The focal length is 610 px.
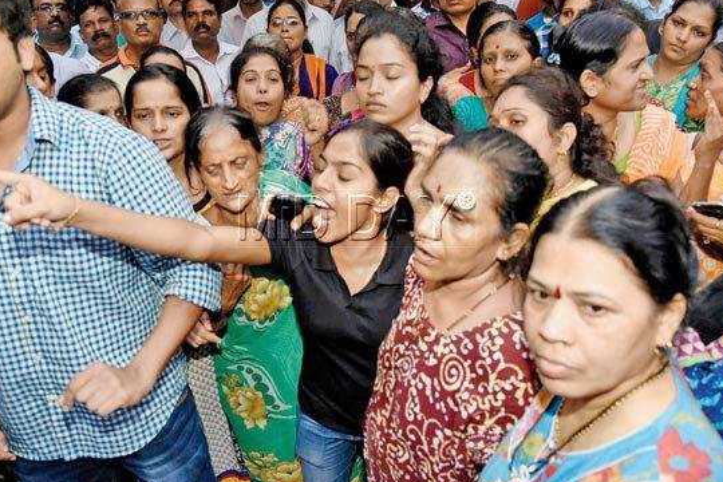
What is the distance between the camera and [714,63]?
288cm

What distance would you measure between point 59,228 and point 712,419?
1.63m

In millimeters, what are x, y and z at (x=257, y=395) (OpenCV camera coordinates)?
(-393, 584, 2334)

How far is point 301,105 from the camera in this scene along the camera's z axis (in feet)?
11.1

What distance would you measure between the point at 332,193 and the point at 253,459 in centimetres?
120

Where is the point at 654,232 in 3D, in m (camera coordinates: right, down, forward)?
(0.56, -0.02, 1.18)

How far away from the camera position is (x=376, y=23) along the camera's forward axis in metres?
2.71

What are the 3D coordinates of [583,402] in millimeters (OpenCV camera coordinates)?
(464, 337, 1299)

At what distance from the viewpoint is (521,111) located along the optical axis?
7.17ft

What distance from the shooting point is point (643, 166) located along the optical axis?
2671mm

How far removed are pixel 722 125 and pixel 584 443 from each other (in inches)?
70.8

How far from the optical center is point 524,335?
1.51 m

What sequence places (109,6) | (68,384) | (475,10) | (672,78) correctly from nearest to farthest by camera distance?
(68,384) < (672,78) < (475,10) < (109,6)

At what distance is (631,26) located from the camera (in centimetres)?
268

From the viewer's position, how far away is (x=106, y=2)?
5.00 m

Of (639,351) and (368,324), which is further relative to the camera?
(368,324)

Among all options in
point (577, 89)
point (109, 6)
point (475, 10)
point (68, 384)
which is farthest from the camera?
point (109, 6)

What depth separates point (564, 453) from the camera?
1250mm

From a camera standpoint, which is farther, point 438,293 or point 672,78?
point 672,78

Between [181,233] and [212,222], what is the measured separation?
68cm

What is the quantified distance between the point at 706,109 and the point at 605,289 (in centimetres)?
230

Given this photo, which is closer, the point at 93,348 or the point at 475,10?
the point at 93,348

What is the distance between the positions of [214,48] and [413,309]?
362cm
